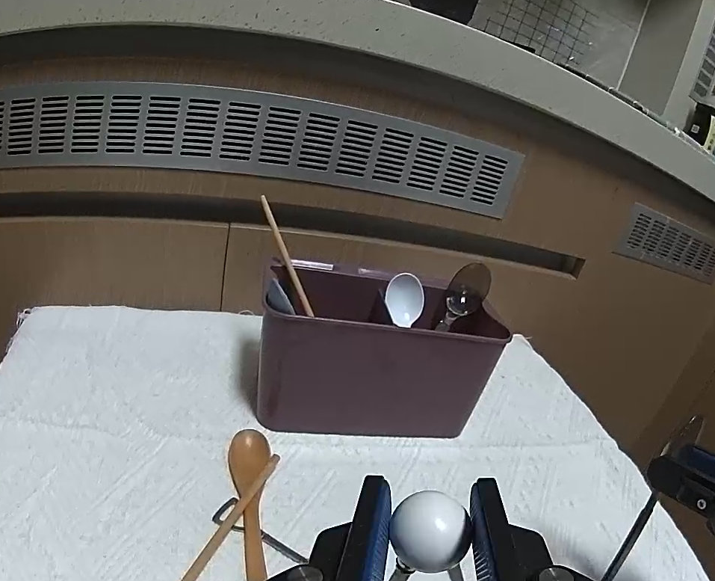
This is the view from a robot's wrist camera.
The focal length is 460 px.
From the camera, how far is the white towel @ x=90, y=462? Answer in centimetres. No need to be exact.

27 centimetres

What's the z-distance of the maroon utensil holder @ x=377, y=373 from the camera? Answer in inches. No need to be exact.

13 inches

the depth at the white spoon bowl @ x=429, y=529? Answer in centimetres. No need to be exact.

10 centimetres

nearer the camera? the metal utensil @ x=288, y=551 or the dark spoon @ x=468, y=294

the metal utensil

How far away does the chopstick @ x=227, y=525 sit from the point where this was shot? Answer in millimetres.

255 millimetres

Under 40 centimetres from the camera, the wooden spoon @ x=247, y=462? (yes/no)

yes

